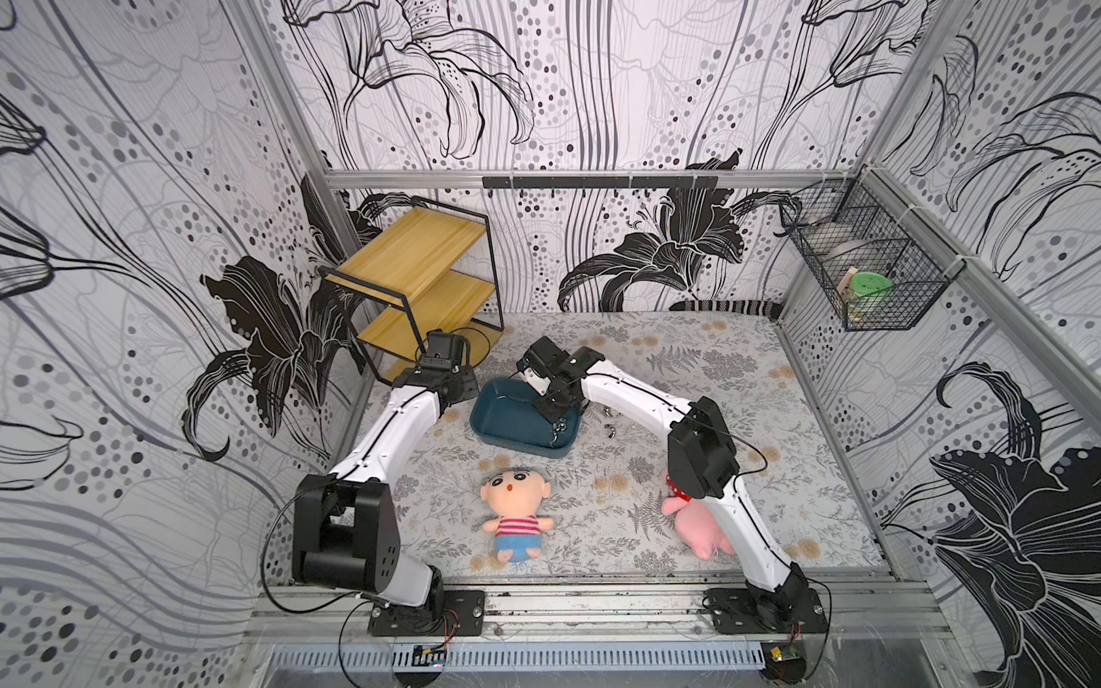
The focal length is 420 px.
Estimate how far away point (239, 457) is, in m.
0.73
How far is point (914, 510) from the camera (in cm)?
80.8
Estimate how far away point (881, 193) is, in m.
0.86
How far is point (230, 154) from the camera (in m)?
0.69
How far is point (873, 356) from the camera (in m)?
0.92
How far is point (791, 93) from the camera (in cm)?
82.8
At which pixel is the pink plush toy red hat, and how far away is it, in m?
(697, 523), 0.781 m
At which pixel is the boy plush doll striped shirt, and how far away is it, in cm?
(515, 495), 81.6 cm
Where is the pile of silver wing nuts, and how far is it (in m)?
(559, 427), 0.987 m
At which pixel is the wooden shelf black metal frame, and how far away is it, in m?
(415, 277), 0.827 m
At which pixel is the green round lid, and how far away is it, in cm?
(863, 283), 81.4 cm
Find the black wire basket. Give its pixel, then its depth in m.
(879, 268), 0.828 m
